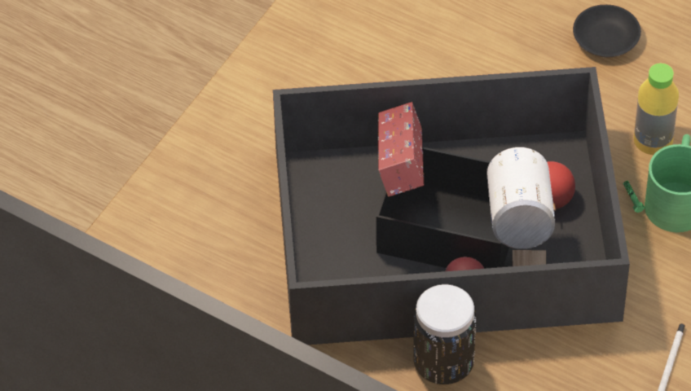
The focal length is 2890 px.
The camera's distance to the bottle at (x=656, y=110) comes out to 3.57 m.
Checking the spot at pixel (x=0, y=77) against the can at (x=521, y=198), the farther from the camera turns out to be the spot at pixel (x=0, y=77).
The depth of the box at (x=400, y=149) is 3.43 m.
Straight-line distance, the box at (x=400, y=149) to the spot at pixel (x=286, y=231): 0.17 m.
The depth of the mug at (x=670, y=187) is 3.60 m.
